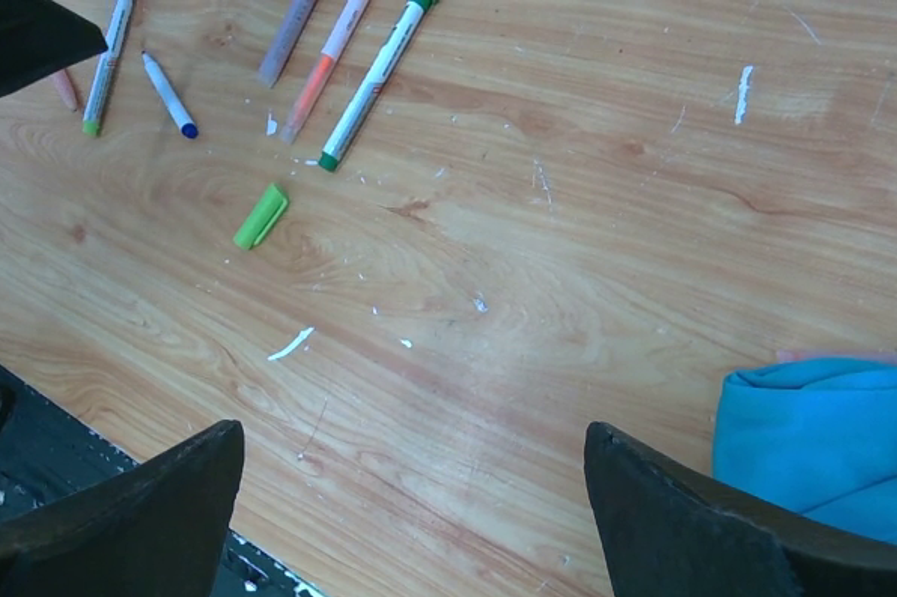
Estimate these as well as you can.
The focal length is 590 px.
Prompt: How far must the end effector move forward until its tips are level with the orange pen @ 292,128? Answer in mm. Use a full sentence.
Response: Along the gripper's pointing direction, the orange pen @ 292,128 lies ahead of the fingertips by 242 millimeters.

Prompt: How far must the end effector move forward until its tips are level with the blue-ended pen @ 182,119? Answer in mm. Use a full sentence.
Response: Along the gripper's pointing direction, the blue-ended pen @ 182,119 lies ahead of the fingertips by 277 millimeters.

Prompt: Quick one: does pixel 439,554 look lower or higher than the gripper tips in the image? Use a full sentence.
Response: In the image, pixel 439,554 appears lower than the gripper tips.

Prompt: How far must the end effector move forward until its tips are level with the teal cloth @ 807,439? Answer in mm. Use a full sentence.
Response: Along the gripper's pointing direction, the teal cloth @ 807,439 lies ahead of the fingertips by 25 millimeters.

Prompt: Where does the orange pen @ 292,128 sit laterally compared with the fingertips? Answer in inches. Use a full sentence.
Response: The lateral offset of the orange pen @ 292,128 from the gripper fingertips is 2.6 inches to the left.

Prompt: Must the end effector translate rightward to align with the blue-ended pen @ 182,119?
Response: No

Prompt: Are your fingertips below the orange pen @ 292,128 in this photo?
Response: Yes.

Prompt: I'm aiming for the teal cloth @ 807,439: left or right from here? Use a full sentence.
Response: To center on the teal cloth @ 807,439, the arm must translate right.

